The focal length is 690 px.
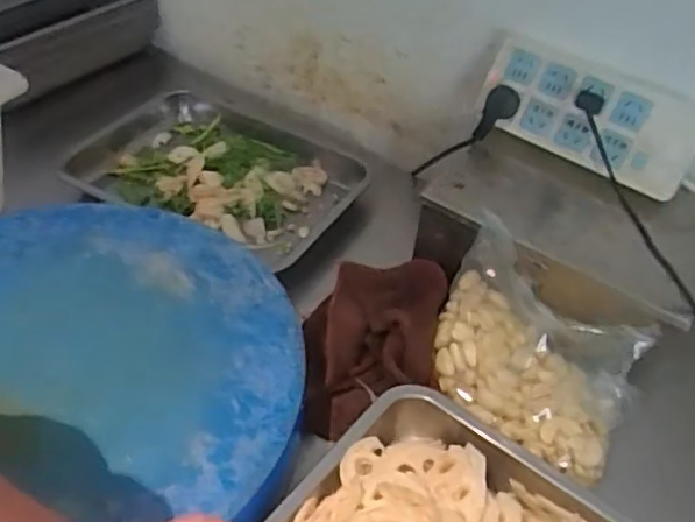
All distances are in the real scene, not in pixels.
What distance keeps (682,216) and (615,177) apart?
0.253ft

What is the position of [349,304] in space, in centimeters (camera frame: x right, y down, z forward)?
(0.2, 4.5, 71.0)

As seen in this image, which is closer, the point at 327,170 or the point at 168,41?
the point at 327,170

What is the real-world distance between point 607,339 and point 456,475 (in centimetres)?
16.6

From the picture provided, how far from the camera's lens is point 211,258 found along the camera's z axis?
2.275ft

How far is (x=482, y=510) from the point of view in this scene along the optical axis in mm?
537

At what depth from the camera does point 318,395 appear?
672mm

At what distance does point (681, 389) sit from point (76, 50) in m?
0.965

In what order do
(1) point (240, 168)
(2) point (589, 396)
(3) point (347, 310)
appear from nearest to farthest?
(2) point (589, 396)
(3) point (347, 310)
(1) point (240, 168)

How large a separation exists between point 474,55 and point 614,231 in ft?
0.982

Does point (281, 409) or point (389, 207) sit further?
point (389, 207)

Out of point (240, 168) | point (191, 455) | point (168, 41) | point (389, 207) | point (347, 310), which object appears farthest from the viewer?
point (168, 41)

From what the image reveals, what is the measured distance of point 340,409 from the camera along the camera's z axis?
67.6cm

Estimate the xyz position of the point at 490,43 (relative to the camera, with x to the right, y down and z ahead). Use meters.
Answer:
(0.172, -0.260, 0.827)

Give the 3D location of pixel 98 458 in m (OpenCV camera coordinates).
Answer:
(-0.196, 0.155, 0.542)

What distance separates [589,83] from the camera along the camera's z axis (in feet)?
2.368

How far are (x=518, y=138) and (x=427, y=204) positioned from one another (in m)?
0.142

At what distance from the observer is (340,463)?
588 mm

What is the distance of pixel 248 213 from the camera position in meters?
0.861

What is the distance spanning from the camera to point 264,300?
66.1cm

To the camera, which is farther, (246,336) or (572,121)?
(572,121)

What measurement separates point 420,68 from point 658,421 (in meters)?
0.526

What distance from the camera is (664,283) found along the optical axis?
612 mm
